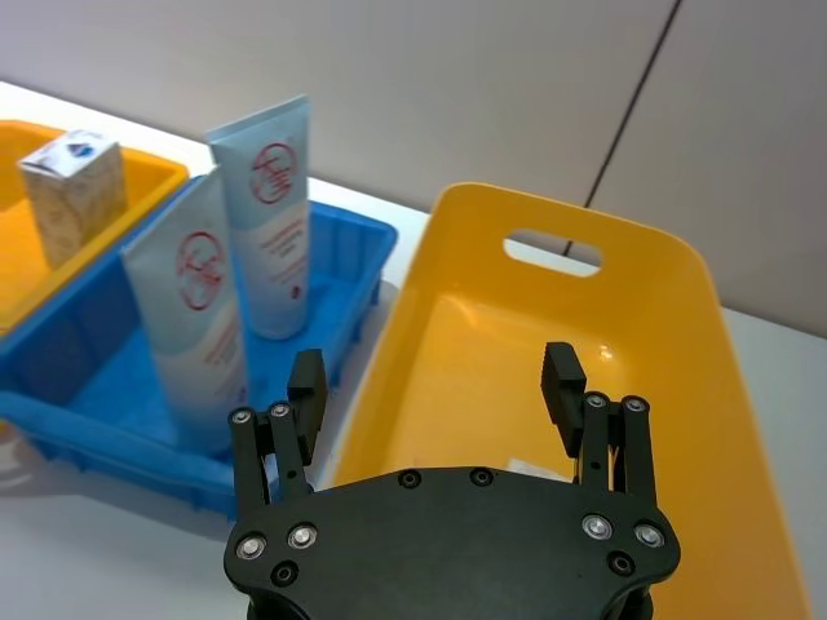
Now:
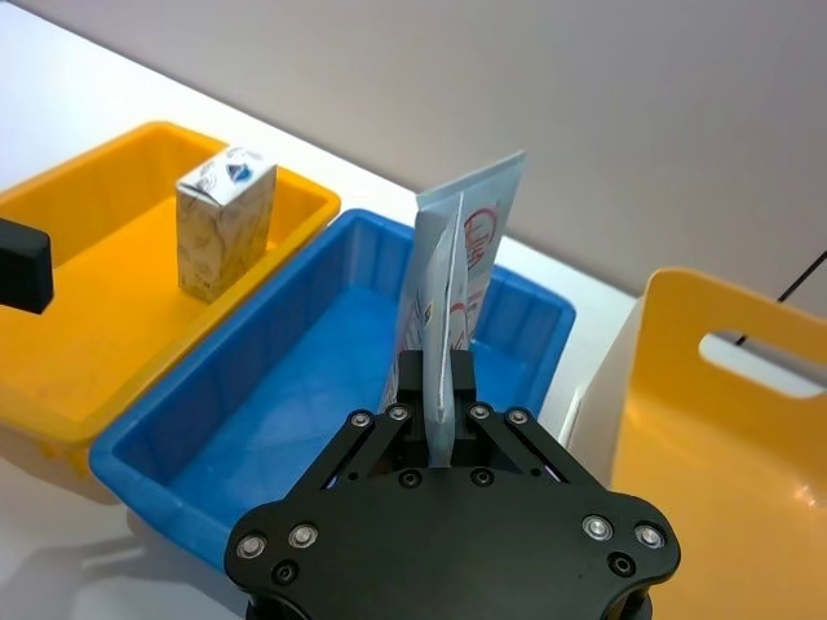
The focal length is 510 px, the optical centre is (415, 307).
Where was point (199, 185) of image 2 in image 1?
[41, 162]
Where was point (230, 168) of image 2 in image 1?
[71, 146]
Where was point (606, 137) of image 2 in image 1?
[414, 88]
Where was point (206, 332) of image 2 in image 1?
[64, 285]
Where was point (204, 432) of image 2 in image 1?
[81, 375]
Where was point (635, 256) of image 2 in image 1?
hidden
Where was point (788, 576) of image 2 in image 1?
hidden
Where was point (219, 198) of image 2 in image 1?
[61, 171]
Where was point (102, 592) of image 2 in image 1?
out of view
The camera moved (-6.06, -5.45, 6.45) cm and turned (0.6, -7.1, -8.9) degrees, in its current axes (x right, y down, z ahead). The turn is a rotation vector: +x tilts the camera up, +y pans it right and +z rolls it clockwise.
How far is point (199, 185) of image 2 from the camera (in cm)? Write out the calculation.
Match in image 1: (41, 162)
Lens distortion: small
Corrected for the turn = (41, 162) rotated by (-0.6, 7.1, 8.9) degrees = (155, 131)
Disparity in y = 131 - 185 = -54 px
Pixels from centre = 131 - 307 = -176 px
Depth = (focal length * move down - pixels from centre * move ahead) / disparity = (510 * (-5.45) - (-176) * 6.45) / (-54) = (-2779.5 - (-1135.2)) / (-54) = -1644.3 / (-54) = 30.4 cm
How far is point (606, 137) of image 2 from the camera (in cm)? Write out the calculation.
Match in image 1: (414, 88)
Lens distortion: small
Corrected for the turn = (414, 88) rotated by (-0.6, 7.1, 8.9) degrees = (511, 99)
Disparity in x = 511 - 606 = -95 px
Pixels from centre = 511 - 415 = 96 px
Depth = (focal length * move right - pixels from centre * move ahead) / disparity = (510 * (-6.06) - 96 * 6.45) / (-95) = (-3090.6 - 619.2) / (-95) = -3709.8 / (-95) = 39.1 cm
